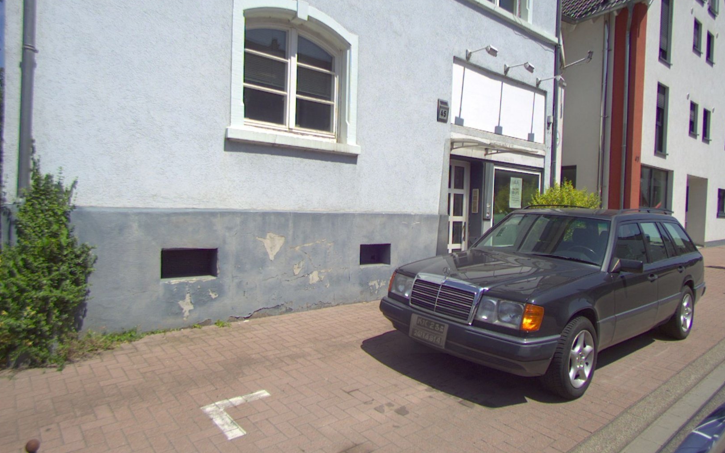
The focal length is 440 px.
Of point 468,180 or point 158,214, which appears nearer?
point 158,214

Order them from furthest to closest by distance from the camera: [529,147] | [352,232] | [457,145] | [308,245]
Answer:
[529,147]
[457,145]
[352,232]
[308,245]

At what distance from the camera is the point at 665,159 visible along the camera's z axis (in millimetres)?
14426

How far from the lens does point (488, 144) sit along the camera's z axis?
26.8ft

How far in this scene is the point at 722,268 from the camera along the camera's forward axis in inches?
470

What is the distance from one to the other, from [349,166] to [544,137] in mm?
5354

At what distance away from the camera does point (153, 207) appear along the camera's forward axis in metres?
4.48

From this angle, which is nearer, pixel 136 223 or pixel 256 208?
pixel 136 223

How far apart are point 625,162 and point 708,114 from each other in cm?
798

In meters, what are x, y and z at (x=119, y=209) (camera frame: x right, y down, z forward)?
(-2.37, -0.16, 4.24)

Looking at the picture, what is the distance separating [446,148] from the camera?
7.40 metres

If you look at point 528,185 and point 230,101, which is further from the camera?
point 528,185

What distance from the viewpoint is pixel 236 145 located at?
5055 mm

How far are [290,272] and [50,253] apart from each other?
251cm

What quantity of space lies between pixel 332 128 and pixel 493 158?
3.60 metres

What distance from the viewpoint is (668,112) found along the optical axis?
14.7 metres

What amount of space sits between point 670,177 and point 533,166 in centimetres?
927

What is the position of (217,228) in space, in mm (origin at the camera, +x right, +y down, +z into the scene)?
(-1607, 16, 4843)

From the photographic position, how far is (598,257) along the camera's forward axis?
4.20m

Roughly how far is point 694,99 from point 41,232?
19905 mm

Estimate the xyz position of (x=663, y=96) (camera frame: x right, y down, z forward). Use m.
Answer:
(9.76, -4.06, 14.44)

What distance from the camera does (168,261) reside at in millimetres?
4843

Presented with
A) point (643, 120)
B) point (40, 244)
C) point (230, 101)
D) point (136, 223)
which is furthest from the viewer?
point (643, 120)
